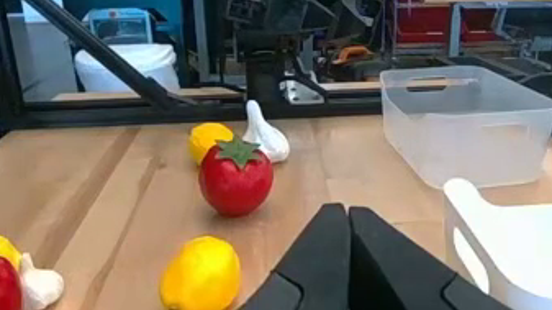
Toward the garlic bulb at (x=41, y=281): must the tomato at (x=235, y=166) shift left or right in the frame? left
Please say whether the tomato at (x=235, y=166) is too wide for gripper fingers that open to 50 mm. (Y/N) Y
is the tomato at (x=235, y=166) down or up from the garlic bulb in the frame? up
